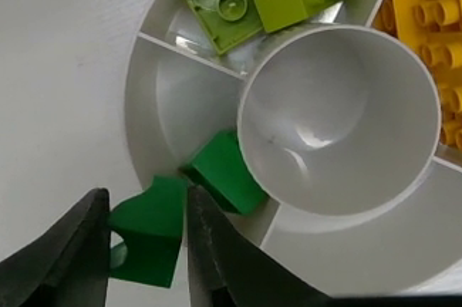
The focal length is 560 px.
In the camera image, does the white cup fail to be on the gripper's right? No.
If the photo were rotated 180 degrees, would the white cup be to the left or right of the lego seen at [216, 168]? Left.
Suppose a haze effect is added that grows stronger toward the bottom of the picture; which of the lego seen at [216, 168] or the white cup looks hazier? The lego.
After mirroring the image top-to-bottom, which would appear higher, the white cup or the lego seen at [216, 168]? The lego.
